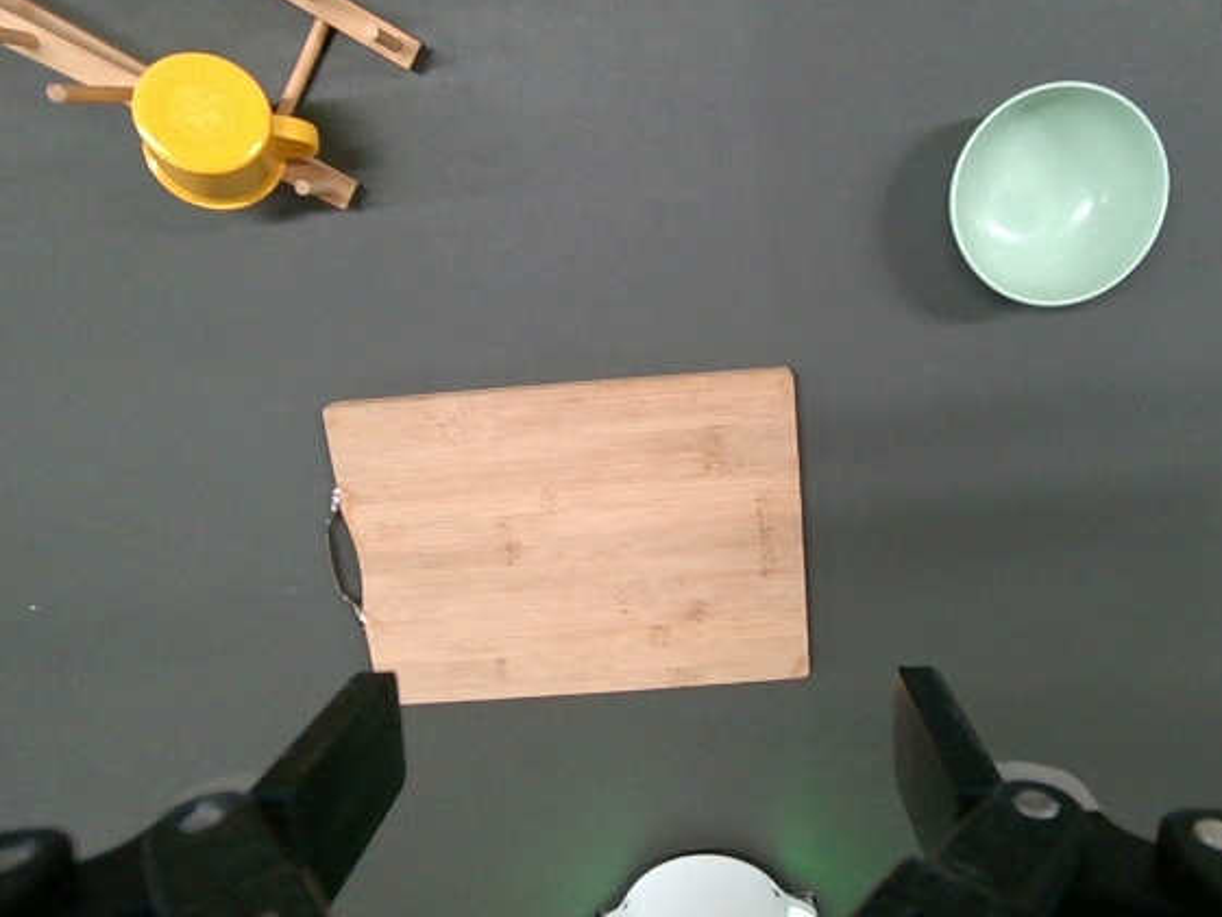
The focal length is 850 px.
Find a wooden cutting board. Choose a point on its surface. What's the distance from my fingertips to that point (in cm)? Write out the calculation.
Where the fingertips would meet: pixel (650, 722), depth ≈ 16.4 cm
Wooden cutting board: pixel (563, 536), depth ≈ 61.4 cm
Forward = object depth − fingertip depth = 61.4 − 16.4 = 45.0 cm
Right of the fingertips ≈ -9.2 cm
Down from the fingertips ≈ 3.5 cm
Distance = √(forward² + right² + down²) = √(45.0² + (-9.2)² + 3.5²) = 46.1 cm
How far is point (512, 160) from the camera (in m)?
0.563
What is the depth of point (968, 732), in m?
0.125
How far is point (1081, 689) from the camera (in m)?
0.657
